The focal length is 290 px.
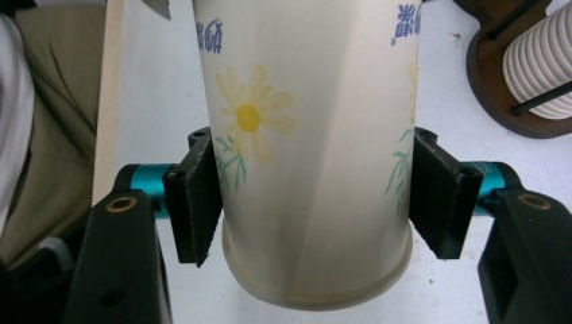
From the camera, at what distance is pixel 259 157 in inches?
3.02

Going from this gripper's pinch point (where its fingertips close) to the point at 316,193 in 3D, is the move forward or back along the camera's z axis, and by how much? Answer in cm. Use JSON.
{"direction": "back", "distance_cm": 3.6}

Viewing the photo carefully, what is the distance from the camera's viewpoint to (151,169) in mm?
85

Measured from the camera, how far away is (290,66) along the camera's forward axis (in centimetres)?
6.7

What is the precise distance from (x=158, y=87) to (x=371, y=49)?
167mm

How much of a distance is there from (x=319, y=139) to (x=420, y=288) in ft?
0.537

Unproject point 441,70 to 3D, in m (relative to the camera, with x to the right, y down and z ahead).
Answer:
(0.123, -0.072, 0.228)

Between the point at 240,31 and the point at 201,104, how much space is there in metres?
0.137

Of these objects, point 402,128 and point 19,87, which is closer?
point 402,128

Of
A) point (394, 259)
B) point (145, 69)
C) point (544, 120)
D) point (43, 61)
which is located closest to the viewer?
point (394, 259)

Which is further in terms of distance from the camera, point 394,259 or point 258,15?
point 394,259

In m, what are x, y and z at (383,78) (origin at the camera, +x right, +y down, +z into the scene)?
(0.024, -0.020, 0.071)

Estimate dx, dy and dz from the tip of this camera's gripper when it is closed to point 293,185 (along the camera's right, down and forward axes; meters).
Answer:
(-0.007, -0.002, -0.036)

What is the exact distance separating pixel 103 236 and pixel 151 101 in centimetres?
15.1

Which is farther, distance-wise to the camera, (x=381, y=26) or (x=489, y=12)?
(x=489, y=12)

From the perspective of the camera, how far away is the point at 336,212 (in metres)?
0.078

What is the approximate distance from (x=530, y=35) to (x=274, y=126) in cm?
23.6

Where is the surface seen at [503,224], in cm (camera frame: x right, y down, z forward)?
(5.1, 1.5, 6.8)

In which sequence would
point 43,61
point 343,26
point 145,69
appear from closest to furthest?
point 343,26
point 145,69
point 43,61

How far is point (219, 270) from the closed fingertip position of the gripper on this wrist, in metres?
0.096

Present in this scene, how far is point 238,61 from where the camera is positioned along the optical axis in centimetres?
7.0

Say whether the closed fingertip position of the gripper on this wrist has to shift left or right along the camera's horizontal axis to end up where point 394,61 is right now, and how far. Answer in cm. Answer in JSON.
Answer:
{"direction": "right", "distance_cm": 1.8}

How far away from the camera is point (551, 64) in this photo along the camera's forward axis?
0.623 ft

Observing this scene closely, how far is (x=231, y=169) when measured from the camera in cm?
8.3

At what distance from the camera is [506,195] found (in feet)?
0.239

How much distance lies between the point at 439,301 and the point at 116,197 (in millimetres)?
198

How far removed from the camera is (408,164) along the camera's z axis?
3.41 inches
